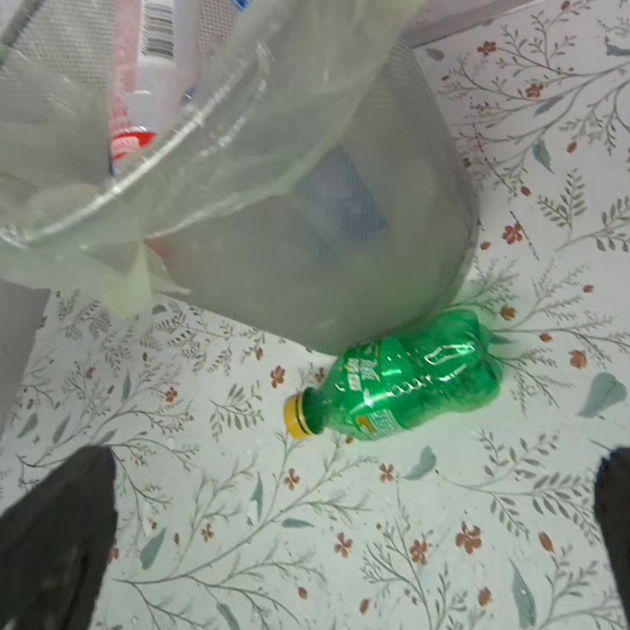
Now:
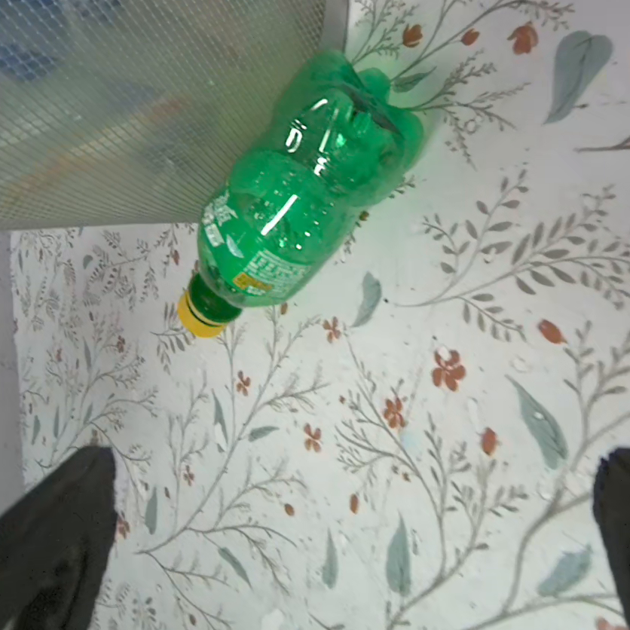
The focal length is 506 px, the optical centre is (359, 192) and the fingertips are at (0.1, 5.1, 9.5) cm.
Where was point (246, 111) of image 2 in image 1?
[393, 303]
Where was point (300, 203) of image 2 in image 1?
[420, 392]
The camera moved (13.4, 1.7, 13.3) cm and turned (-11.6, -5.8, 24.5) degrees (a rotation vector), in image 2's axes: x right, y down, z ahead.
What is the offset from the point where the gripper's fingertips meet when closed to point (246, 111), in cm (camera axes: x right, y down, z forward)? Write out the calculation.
In image 1: (393, 303)
Lens distortion: small
Corrected for the turn = (393, 303) rotated by (11.6, 5.8, -24.5) degrees = (464, 168)
Disparity in x = 464 - 246 = 218 px
Pixels from centre = 464 - 359 = 105 px
Depth = (focal length * move right - pixels from centre * move ahead) / disparity = (506 * 13.4 - 105 * 13.3) / 218 = (6780.4 - 1396.5) / 218 = 5383.9 / 218 = 24.7 cm
Right of the camera: about -5.5 cm
Down from the camera: about -3.7 cm
Offset = (right, down, depth) - fingertips = (-5.5, -3.7, 24.7) - (0.1, 5.1, 9.5) = (-5.6, -8.8, 15.2) cm
Between the fingers? no
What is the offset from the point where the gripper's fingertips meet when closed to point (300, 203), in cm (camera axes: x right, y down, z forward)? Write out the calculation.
In image 1: (420, 392)
Lens distortion: small
Corrected for the turn = (420, 392) rotated by (11.6, 5.8, -24.5) degrees = (522, 235)
Disparity in x = 522 - 300 = 222 px
Pixels from centre = 522 - 359 = 163 px
Depth = (focal length * move right - pixels from centre * move ahead) / disparity = (506 * 13.4 - 163 * 13.3) / 222 = (6780.4 - 2167.9) / 222 = 4612.5 / 222 = 20.8 cm
Right of the camera = (x - centre x) * depth / focal length = (300 - 359) * 20.8 / 506 = -2.4 cm
Down from the camera = (y - centre y) * depth / focal length = (203 - 192) * 20.8 / 506 = 0.5 cm
Offset = (right, down, depth) - fingertips = (-2.4, 0.5, 20.8) - (0.1, 5.1, 9.5) = (-2.5, -4.6, 11.3) cm
Between the fingers? no
